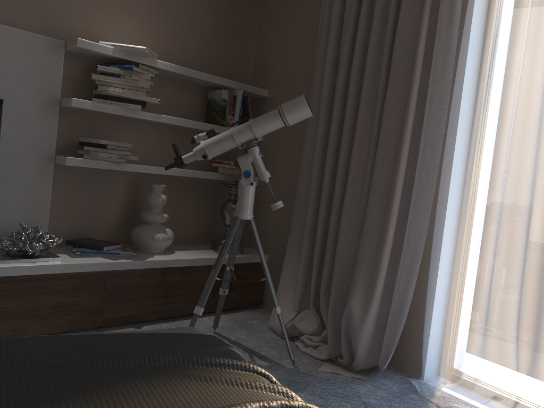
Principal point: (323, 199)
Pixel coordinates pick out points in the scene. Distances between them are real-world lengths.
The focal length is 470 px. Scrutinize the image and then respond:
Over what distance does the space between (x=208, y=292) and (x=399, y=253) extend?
3.26ft

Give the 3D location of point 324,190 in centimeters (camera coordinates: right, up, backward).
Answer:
(1, 5, -277)

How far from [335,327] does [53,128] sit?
77.3 inches

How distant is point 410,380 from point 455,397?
0.80 feet

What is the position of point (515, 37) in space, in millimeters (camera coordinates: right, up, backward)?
(892, 748, -2166)

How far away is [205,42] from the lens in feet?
10.9

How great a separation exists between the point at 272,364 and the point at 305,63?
77.4 inches

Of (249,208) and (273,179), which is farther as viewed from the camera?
(273,179)

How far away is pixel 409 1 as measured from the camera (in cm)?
248

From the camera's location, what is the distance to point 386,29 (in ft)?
8.61

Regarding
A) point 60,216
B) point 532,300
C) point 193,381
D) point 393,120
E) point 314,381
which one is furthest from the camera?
point 60,216

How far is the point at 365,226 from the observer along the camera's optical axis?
2.47 m

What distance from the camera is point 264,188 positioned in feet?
11.4

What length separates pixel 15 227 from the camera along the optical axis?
2610mm

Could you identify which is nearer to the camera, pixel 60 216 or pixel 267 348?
pixel 267 348

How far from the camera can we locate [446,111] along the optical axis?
2304 mm

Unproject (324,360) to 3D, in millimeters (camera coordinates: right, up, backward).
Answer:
(7, -886, -2562)

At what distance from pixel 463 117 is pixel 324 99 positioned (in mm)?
904

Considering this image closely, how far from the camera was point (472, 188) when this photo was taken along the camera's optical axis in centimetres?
221

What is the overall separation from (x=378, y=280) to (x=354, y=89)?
3.59ft

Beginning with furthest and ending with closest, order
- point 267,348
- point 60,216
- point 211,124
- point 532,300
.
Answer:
point 211,124 → point 60,216 → point 267,348 → point 532,300

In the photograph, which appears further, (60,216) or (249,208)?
(60,216)

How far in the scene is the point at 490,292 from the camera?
7.10ft
